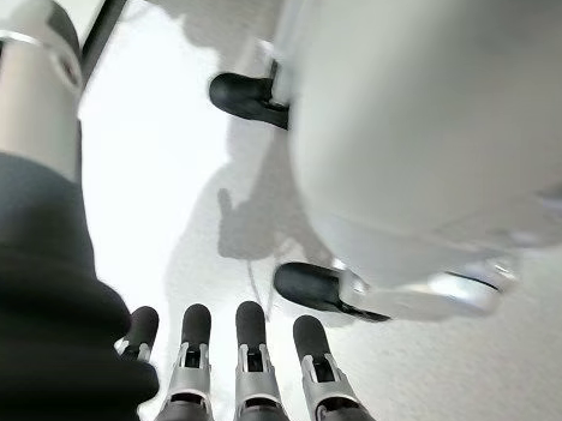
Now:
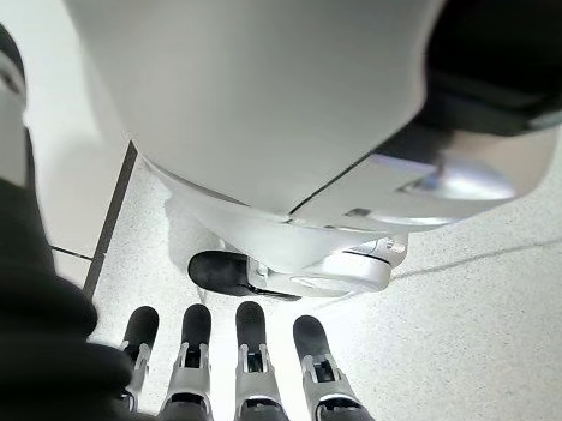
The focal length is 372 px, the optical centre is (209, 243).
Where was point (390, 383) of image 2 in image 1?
[284, 321]
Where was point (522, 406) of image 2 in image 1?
[406, 359]
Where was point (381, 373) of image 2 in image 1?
[276, 311]
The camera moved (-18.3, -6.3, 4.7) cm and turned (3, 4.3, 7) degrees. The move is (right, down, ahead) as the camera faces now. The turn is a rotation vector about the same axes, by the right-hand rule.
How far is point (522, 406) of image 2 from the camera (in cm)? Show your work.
Match in image 1: (406, 359)
Lens distortion: too large to triangulate
Depth by eye ~ 59.1 cm
